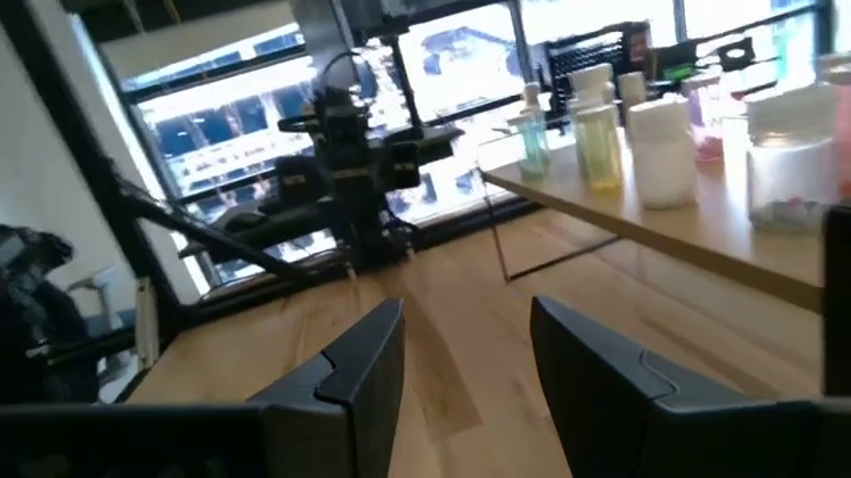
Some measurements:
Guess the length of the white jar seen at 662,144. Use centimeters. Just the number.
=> 6.5
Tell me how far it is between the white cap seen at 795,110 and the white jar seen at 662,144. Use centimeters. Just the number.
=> 7.1
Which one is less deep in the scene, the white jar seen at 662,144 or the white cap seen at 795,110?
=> white cap
